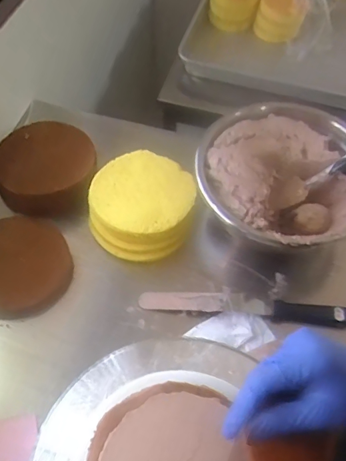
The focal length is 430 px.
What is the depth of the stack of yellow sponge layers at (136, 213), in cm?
70.7
